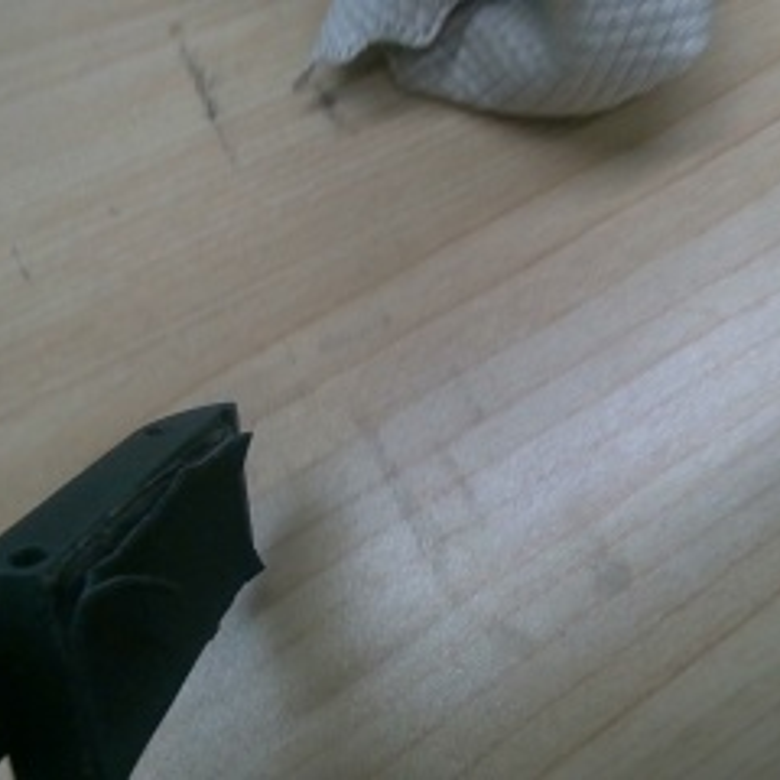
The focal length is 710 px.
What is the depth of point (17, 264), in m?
0.13
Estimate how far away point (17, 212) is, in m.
0.13
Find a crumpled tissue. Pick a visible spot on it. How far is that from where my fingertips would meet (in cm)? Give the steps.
Where the fingertips would meet: at (551, 437), depth: about 11.4 cm
Crumpled tissue: at (534, 50), depth: about 12.4 cm
Ahead = object depth - fingertip depth = 12.4 - 11.4 = 1.0 cm
Right of the fingertips: about -0.2 cm
Down from the fingertips: about -6.8 cm
Straight-line distance = sqrt(ahead^2 + right^2 + down^2) = sqrt(1.0^2 + (-0.2)^2 + (-6.8)^2) = 6.9 cm
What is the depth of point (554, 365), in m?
0.11
